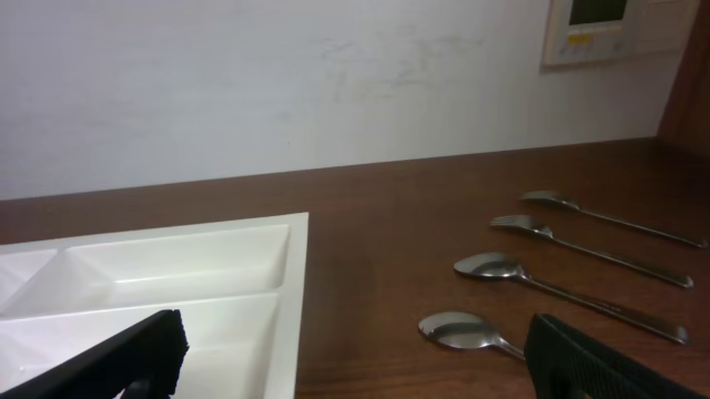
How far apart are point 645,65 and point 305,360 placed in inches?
27.28

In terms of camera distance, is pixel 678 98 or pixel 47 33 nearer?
pixel 47 33

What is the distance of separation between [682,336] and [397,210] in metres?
0.303

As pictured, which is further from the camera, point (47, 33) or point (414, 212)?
point (47, 33)

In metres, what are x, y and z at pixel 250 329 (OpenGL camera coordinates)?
(-0.087, -0.113, -0.308)

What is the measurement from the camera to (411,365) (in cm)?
28.5

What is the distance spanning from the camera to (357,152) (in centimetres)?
62.4

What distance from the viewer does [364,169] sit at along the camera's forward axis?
61.6 centimetres

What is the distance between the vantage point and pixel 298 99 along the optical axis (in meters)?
0.579

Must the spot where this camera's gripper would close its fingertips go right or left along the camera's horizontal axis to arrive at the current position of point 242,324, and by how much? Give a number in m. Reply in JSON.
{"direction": "left", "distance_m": 0.093}

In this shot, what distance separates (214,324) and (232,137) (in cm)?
36.9

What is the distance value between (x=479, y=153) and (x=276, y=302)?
18.80 inches

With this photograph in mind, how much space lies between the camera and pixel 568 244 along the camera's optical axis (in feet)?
1.292

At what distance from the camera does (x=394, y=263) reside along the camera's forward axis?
39.5 centimetres

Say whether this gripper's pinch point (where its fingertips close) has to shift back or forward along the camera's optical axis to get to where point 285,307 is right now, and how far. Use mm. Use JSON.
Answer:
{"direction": "forward", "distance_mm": 179}

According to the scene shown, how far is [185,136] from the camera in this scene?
596 millimetres

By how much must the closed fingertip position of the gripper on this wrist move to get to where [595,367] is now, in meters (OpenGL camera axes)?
(0.047, 0.003, 0.027)

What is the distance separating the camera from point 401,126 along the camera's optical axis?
0.608m

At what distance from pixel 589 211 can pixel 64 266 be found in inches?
23.83

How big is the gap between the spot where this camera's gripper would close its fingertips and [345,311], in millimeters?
255

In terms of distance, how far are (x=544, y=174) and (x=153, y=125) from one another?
24.55 inches

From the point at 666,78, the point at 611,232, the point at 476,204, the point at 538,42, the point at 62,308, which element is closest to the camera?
the point at 62,308

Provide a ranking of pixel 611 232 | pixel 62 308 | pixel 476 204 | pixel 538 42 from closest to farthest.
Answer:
1. pixel 62 308
2. pixel 611 232
3. pixel 476 204
4. pixel 538 42

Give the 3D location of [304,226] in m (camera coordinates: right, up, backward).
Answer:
(-0.048, -0.029, -0.370)

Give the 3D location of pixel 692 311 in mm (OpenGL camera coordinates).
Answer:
(291, -97, -305)

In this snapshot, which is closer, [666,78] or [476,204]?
[476,204]

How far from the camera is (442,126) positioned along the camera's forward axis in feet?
2.009
